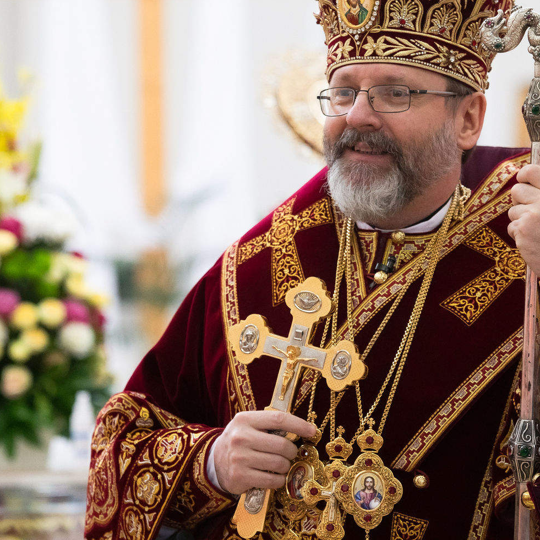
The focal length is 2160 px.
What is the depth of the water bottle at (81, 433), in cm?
950.0
